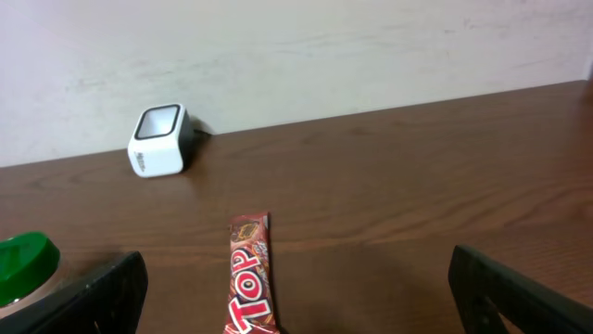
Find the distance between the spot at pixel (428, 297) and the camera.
The distance from the camera to the spot at pixel (428, 297) is 24.8 cm.
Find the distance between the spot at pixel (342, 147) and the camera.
The distance from the camera to the spot at pixel (342, 147) is 48.5 cm.
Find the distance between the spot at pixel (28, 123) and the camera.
The distance from the camera to the spot at pixel (28, 123) is 60.8 cm.
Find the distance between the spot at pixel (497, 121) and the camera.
The distance from the camera to the spot at pixel (497, 121) is 47.6 cm.
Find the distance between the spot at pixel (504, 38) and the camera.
The distance from the camera to the spot at pixel (504, 38) is 52.1 cm.
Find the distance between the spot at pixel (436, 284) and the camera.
The distance from the camera to the spot at pixel (436, 284) is 25.8 cm.
